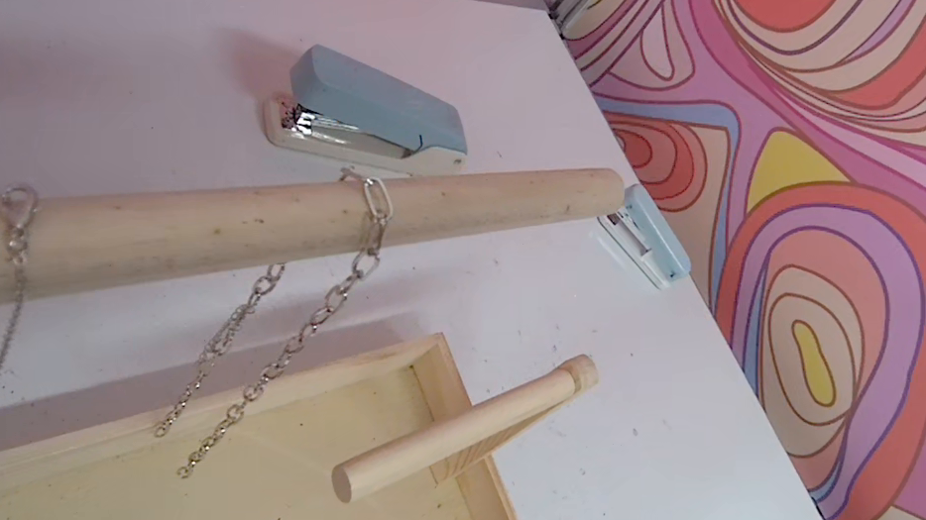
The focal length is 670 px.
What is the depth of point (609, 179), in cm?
25.9
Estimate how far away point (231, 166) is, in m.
0.440
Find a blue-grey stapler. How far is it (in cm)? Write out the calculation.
Pixel: (357, 116)
Edges: (291, 93), (464, 135)
Span in pixels = √((464 - 291)² + (135 - 93)²) = 178 px
Actual span ≈ 13.5 cm
Depth = focal length · actual span / span in pixels = 670 · 13.5 / 178 = 50.8 cm
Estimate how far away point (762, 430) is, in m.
0.707
